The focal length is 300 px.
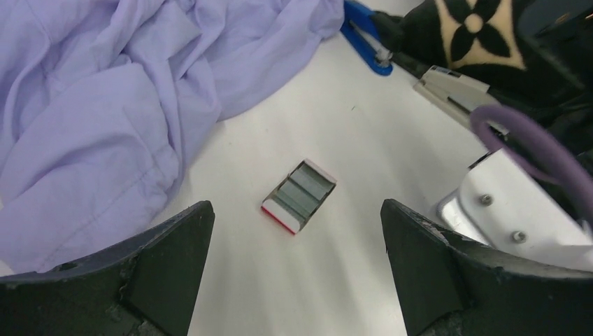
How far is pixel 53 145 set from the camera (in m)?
0.17

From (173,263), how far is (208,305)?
0.437 feet

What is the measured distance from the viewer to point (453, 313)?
8.0 centimetres

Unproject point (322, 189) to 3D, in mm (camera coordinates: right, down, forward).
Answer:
(20, 19, 287)

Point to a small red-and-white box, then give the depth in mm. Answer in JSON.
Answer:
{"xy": [298, 196], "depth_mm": 275}

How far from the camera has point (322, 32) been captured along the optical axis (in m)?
0.42

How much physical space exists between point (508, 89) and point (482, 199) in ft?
1.18

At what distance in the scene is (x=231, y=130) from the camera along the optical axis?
306 mm

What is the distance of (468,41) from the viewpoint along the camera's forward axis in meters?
0.41

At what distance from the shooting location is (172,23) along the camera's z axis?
25.8cm

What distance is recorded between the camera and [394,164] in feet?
1.14

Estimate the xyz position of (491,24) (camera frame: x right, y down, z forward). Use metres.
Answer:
(0.248, -0.189, 0.389)

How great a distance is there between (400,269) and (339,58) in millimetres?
370

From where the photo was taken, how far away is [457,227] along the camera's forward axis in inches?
5.42

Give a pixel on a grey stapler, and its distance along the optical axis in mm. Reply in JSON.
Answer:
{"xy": [454, 91], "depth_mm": 416}

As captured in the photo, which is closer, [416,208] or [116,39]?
[116,39]

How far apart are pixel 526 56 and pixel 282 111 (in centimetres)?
32.2

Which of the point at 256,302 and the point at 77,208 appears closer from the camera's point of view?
the point at 77,208

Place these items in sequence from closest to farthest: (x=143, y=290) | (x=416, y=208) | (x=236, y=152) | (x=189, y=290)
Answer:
(x=143, y=290) → (x=189, y=290) → (x=236, y=152) → (x=416, y=208)
